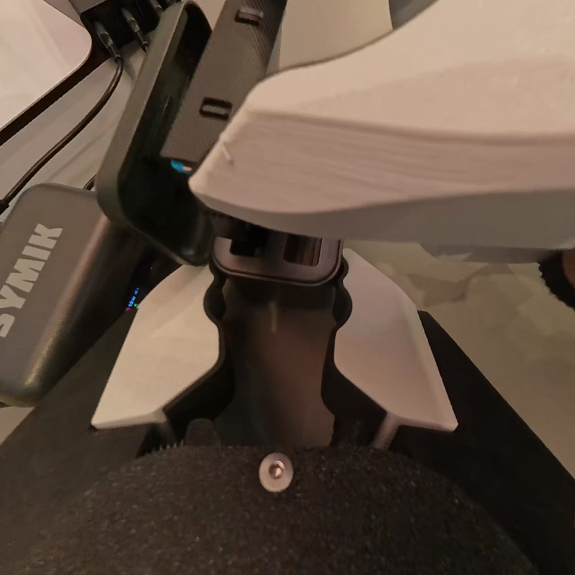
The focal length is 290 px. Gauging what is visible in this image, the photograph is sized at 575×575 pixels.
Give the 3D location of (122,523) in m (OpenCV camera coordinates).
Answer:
(-0.025, 0.035, 0.044)

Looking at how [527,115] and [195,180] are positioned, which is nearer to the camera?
[527,115]

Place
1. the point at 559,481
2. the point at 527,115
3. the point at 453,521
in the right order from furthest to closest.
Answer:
the point at 559,481 > the point at 453,521 > the point at 527,115

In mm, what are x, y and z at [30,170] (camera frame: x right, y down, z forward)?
(-153, -70, 163)

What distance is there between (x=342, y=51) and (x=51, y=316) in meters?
0.22

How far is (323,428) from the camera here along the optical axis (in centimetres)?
13.2

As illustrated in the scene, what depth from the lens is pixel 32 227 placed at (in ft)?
0.32

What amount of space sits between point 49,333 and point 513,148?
0.381 ft

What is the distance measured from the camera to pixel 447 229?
0.04 m

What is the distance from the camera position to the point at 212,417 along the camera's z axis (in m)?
0.08

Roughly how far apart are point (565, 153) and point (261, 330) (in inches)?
5.13

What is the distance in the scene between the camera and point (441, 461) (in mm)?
57

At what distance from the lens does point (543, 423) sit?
0.419 feet

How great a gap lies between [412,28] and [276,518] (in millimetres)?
67

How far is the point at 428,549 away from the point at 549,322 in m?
0.14

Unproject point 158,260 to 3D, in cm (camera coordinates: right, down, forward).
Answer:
(-5.7, -1.2, 12.4)

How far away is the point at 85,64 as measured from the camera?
203 mm

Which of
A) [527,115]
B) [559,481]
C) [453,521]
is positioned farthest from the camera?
[559,481]

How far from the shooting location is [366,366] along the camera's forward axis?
7.5 cm

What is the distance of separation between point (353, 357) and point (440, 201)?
0.05m

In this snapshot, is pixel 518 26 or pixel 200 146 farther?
pixel 200 146

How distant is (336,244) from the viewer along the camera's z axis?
10.2 centimetres
